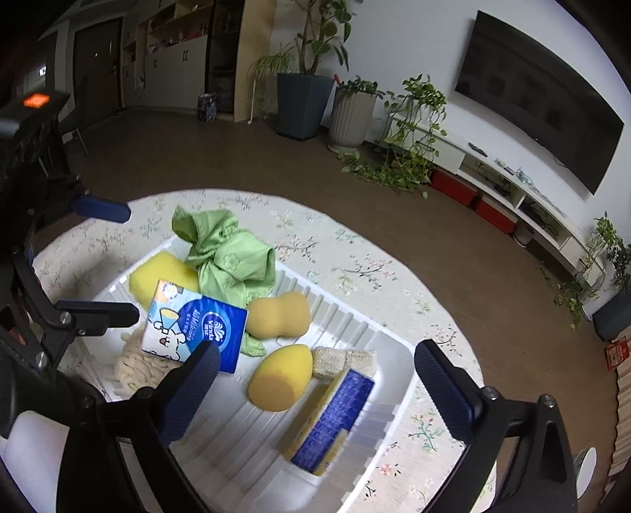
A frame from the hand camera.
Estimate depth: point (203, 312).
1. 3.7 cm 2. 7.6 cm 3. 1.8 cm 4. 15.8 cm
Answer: 4
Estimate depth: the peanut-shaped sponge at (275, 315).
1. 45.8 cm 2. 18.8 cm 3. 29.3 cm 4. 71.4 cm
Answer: 2
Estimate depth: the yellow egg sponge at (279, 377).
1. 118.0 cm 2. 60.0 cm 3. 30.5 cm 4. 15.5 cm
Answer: 4
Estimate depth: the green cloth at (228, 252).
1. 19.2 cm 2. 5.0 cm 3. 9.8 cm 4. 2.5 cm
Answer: 1
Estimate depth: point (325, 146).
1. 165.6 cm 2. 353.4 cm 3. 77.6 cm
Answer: 1
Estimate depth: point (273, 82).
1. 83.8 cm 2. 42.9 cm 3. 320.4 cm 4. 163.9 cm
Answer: 4
